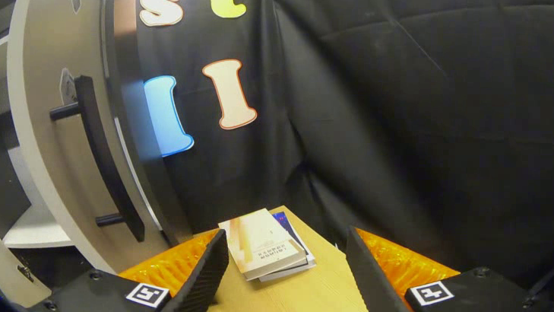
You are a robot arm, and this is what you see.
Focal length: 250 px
What's the z-distance of the spot at (409,264) from the camera?
[A] 4 cm [B] 3 cm [C] 9 cm [D] 6 cm
[C] 9 cm

If I'm looking through this camera, how far away is the spot at (294,84)?
[A] 107 cm [B] 206 cm [C] 395 cm [D] 56 cm
[A] 107 cm

What's the range from the camera to the spot at (357,218)?
[A] 341 cm [B] 62 cm [C] 110 cm [D] 194 cm
[C] 110 cm

How far does the spot at (302,113) lie from the point of view of this shot?
[A] 111 cm [B] 160 cm
[A] 111 cm

Find the distance between the spot at (294,84) and the spot at (357,218).
[A] 76 cm [B] 46 cm
[A] 76 cm

Estimate depth: the spot at (233,71).
[A] 102 cm [B] 28 cm [C] 53 cm [D] 194 cm
[A] 102 cm

